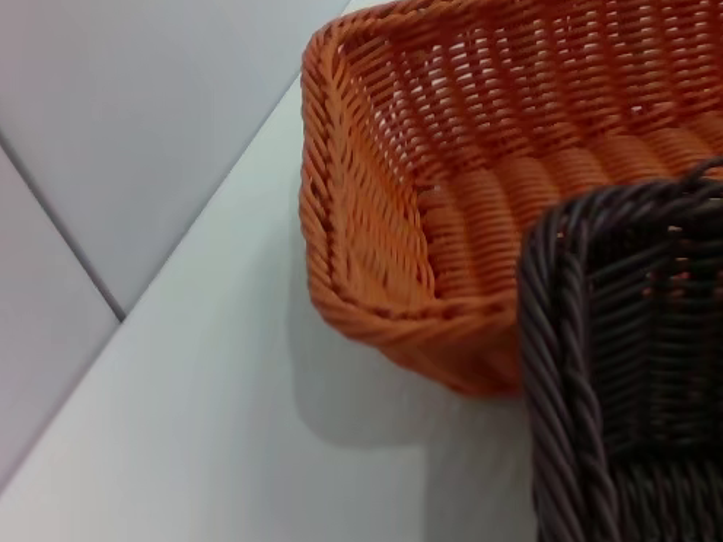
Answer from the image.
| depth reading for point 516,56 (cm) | 48 |
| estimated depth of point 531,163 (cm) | 49 |
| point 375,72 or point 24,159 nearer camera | point 24,159 |
